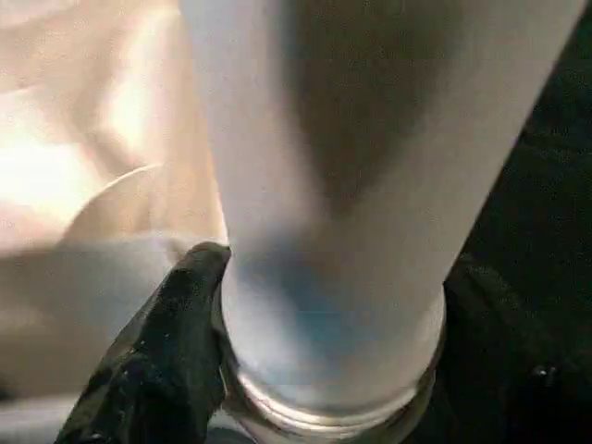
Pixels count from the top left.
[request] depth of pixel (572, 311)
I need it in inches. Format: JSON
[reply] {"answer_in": 6.3}
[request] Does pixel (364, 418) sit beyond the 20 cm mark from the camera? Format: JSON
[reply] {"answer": false}
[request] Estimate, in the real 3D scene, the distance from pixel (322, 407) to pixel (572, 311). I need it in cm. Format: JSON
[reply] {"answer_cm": 14.3}
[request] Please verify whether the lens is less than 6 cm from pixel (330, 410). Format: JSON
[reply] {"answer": false}
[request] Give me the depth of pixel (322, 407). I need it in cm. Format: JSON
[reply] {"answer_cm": 7.8}
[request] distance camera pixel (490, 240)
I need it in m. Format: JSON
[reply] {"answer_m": 0.188}
